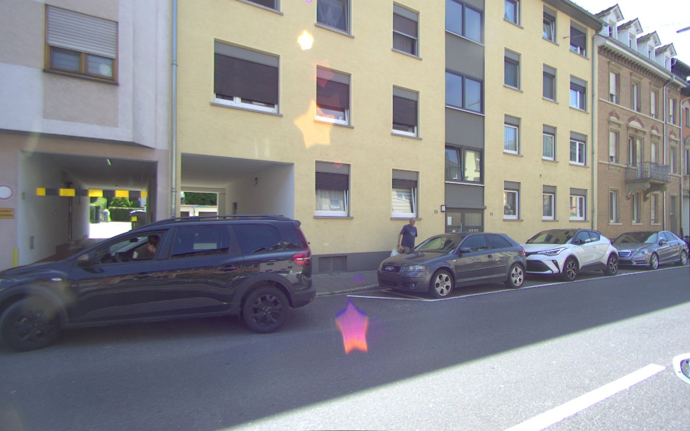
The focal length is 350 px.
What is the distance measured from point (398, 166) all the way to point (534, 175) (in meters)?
8.14

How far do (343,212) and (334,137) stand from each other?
2.26 m

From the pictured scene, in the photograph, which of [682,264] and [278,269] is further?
[682,264]

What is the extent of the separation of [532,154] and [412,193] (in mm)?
7323

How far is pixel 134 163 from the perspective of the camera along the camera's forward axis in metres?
11.2

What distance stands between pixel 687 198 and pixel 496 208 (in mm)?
22894

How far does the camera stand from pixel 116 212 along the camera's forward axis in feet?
113

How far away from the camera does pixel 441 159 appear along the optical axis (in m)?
13.3

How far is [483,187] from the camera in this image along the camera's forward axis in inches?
575

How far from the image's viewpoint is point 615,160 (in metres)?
20.6

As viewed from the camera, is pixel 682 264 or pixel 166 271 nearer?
pixel 166 271

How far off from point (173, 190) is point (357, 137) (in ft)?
18.4

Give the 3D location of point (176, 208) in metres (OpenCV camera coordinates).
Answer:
(-4.16, -0.22, 8.60)

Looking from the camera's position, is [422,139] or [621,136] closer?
[422,139]

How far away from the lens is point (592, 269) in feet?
40.6

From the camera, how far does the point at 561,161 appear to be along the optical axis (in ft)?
57.9

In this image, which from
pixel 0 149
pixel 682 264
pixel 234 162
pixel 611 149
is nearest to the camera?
pixel 0 149

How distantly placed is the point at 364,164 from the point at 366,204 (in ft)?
4.12

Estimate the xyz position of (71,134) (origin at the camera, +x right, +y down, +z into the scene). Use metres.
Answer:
(-5.74, -1.67, 7.36)

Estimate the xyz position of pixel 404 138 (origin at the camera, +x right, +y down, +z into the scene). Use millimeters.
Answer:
(1978, -2662, 12358)

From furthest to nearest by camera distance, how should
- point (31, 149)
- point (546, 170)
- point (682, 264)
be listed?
point (546, 170), point (682, 264), point (31, 149)

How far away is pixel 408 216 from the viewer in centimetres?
1126

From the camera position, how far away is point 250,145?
31.3 ft
